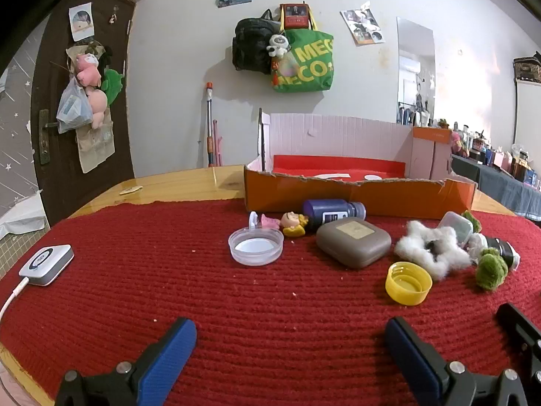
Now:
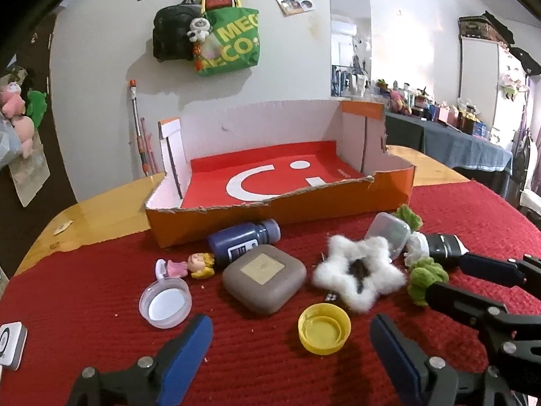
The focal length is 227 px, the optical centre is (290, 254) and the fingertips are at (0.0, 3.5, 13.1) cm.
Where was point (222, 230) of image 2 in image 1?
[316, 200]
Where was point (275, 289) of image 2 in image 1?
[367, 246]
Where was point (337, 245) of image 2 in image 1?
[415, 227]
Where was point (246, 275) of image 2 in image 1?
[342, 231]
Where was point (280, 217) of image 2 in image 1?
[365, 203]
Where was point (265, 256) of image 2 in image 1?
[357, 223]
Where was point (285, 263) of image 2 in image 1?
[374, 230]
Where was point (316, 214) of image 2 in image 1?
[393, 209]
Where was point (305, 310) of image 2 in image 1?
[392, 266]
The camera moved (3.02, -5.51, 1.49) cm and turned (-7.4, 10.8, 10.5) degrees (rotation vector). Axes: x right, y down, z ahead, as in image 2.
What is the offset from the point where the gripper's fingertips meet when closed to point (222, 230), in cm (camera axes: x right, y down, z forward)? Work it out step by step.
Same point in image 1: (316, 200)
Lens distortion: small
Without the rotation = (316, 200) rotated by (7.4, -10.8, -10.5) degrees = (260, 168)
Parallax in y = 168 - 230 = -62 px
Pixels from centre = 168 - 254 = -86 px
Depth = (focal length · move down - pixels from centre · move ahead) / parallax = (227 · (-5.51) - (-86) · 1.49) / (-62) = (-1250.77 - (-128.14)) / (-62) = -1122.63 / (-62) = 18.1 cm
Right of the camera ≈ -5.6 cm
Down from the camera ≈ -2.0 cm
From the fingertips = (right, down, depth) - fingertips = (-5.6, -2.0, 18.1) - (0.0, 3.5, 13.1) = (-5.6, -5.5, 5.0) cm
Between the fingers? no
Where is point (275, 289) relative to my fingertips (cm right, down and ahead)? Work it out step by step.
Same point in image 1: (367, 246)
Lens distortion: small
Without the rotation = (367, 246) rotated by (7.4, -10.8, -10.5) degrees = (317, 208)
Parallax in y = 208 - 289 = -81 px
Pixels from centre = 208 - 254 = -46 px
Depth = (focal length · move down - pixels from centre · move ahead) / parallax = (227 · (-5.51) - (-46) · 1.49) / (-81) = (-1250.77 - (-68.54)) / (-81) = -1182.23 / (-81) = 14.6 cm
Right of the camera = (x - centre x) · depth / focal length = (275 - 290) · 14.6 / 227 = -1.0 cm
Down from the camera = (y - centre y) · depth / focal length = (289 - 254) · 14.6 / 227 = 2.3 cm
From the fingertips = (right, down, depth) - fingertips = (-1.0, 2.3, 14.6) - (0.0, 3.5, 13.1) = (-1.0, -1.2, 1.5) cm
Between the fingers? no
